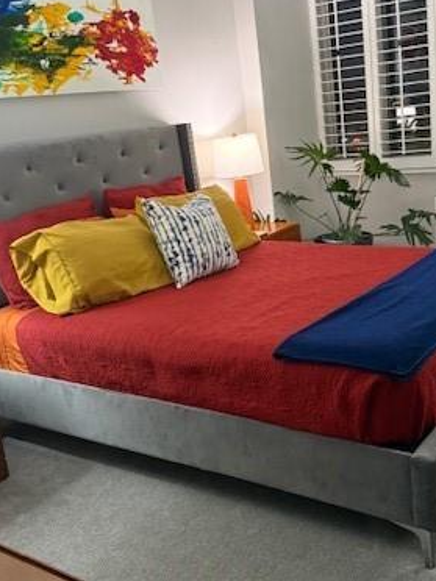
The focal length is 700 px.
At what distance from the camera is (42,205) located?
11.6 feet

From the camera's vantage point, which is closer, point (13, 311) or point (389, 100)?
point (13, 311)

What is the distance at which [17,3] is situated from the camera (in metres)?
3.48

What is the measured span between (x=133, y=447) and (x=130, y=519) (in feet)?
0.98

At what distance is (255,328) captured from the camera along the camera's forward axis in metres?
2.50

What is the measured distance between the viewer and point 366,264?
327 cm

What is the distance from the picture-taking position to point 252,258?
12.0 feet

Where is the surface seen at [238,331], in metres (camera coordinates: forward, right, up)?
(2.49, 0.07, -0.15)

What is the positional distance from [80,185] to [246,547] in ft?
7.00

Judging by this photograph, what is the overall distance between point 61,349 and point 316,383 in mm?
1188

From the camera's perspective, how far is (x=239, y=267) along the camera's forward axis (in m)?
3.50

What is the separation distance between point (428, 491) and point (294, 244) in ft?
6.84

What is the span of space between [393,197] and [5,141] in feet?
9.80

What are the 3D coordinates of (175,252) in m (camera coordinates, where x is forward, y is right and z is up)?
(3.27, -0.19, 0.18)

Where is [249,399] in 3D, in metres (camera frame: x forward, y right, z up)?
(2.36, 0.11, -0.37)

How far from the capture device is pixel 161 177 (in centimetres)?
417

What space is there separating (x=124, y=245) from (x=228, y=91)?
6.75ft

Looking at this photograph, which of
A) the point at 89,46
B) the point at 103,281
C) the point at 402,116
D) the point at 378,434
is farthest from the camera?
the point at 402,116

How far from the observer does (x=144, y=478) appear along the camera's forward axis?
2.85 meters

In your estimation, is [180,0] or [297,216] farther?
[297,216]

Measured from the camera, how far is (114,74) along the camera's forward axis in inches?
157

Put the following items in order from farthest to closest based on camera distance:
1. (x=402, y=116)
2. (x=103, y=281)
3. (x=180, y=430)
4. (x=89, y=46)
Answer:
(x=402, y=116) > (x=89, y=46) > (x=103, y=281) > (x=180, y=430)

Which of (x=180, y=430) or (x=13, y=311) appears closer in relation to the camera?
(x=180, y=430)
